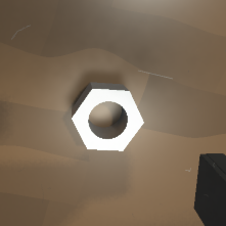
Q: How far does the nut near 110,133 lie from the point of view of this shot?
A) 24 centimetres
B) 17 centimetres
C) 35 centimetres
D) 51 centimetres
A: B
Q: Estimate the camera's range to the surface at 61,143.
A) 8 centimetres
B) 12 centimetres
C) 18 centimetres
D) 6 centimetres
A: C
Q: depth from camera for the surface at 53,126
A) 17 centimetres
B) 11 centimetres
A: A
